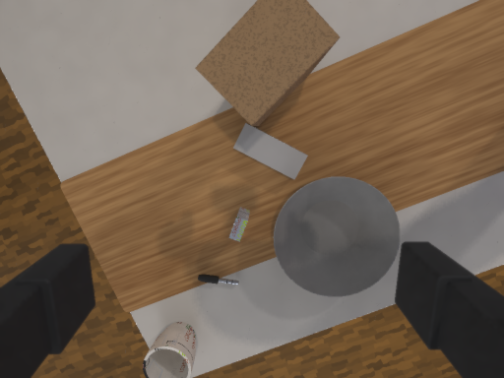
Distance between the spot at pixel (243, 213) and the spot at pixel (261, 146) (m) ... 0.09 meters
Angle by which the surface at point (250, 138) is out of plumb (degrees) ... 90°
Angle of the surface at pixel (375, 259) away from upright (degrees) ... 39°
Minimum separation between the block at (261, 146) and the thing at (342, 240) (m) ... 0.02 meters
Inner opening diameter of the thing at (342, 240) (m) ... 0.16 meters
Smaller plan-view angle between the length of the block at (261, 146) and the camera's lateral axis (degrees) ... 27°
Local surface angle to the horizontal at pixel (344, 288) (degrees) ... 56°
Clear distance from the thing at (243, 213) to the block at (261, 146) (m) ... 0.07 meters
